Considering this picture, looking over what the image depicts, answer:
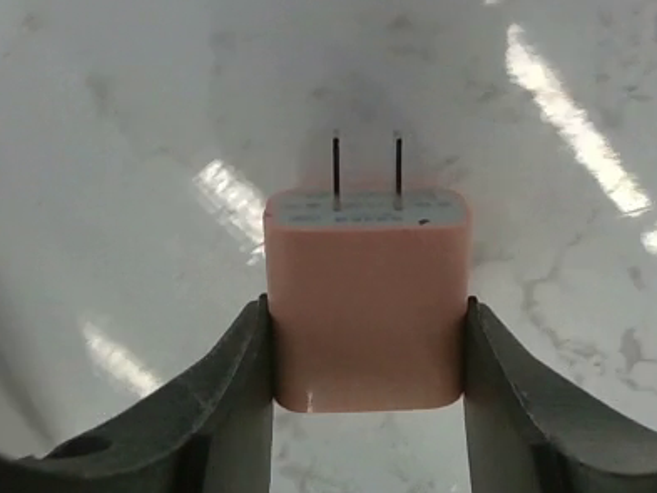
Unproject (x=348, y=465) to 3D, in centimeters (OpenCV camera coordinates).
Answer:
(0.6, 6.4, 19.3)

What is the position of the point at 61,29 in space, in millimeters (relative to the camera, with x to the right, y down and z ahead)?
(-59, -48, 148)

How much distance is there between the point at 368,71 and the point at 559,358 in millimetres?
90

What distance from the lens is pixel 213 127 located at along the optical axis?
0.154 metres

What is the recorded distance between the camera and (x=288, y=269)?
0.127 metres

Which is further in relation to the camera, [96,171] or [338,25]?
[96,171]

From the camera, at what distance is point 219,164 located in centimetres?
15.7

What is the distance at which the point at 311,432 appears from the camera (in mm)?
189

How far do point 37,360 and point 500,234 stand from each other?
13.0 cm

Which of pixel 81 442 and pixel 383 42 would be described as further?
pixel 383 42

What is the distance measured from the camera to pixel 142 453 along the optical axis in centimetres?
7.3

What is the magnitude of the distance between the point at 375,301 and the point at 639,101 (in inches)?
2.96

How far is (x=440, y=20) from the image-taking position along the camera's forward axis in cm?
13.8

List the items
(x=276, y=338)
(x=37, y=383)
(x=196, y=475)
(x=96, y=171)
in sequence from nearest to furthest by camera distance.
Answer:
(x=196, y=475), (x=276, y=338), (x=96, y=171), (x=37, y=383)

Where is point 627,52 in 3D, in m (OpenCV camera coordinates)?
(0.065, -0.042, 0.136)

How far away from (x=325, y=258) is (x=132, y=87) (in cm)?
6.4

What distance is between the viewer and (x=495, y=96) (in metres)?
0.143

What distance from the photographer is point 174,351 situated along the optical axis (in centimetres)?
18.2

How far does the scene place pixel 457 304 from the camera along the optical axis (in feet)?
0.425

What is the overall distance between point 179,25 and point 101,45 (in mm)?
19

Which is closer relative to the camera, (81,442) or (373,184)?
(81,442)

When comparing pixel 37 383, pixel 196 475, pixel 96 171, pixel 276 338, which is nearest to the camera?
pixel 196 475

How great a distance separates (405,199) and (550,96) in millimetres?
40
